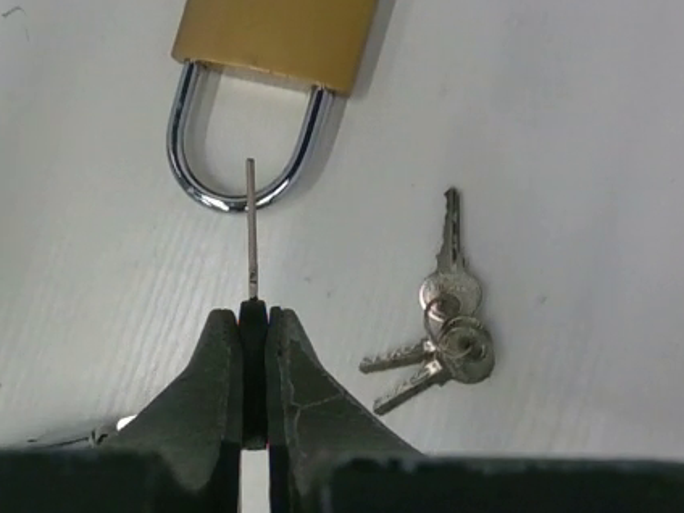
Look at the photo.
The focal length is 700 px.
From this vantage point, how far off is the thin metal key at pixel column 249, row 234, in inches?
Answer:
Around 9 inches
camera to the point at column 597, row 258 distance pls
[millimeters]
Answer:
Around 227 millimeters
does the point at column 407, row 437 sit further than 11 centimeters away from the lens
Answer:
Yes
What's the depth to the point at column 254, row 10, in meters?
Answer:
Around 0.24 meters
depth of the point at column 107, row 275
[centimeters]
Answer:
Around 25 centimeters
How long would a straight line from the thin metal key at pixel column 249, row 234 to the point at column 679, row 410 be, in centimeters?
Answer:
Around 14 centimeters
